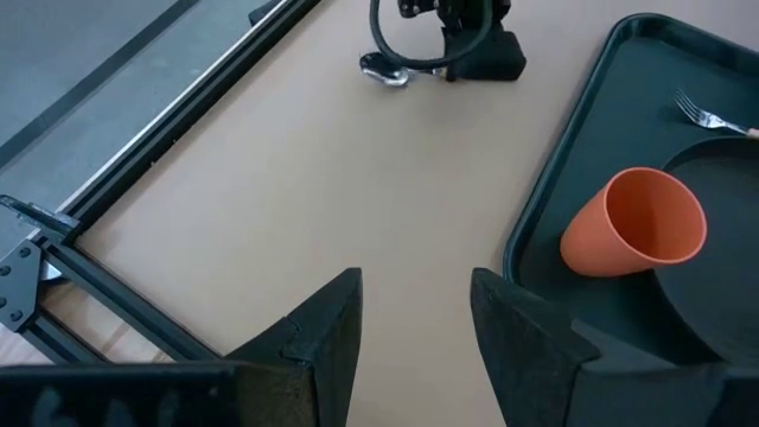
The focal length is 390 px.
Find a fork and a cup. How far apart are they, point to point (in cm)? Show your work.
Fork: at (702, 118), depth ≈ 43.5 cm
Cup: at (636, 230), depth ≈ 33.8 cm
Difference across the image ≈ 19.0 cm
Depth difference = 43.5 − 33.8 = 9.7 cm
Straight-line distance = √(difference across the image² + depth difference²) = √(19.0² + 9.7²) = 21.3 cm
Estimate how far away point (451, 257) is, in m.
0.379
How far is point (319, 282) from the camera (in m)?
0.368
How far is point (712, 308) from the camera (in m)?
0.365
